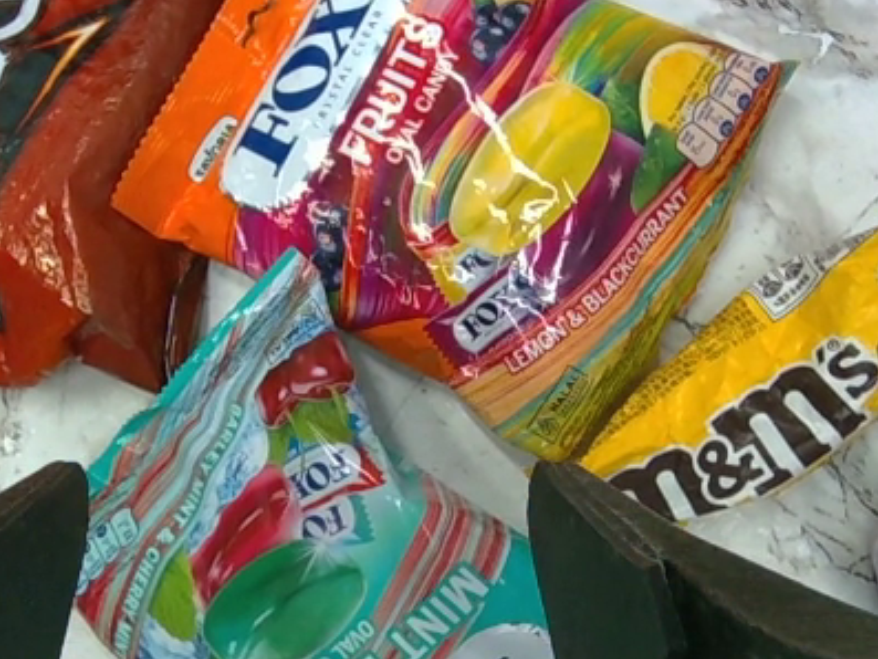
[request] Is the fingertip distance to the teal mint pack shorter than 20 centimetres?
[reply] yes
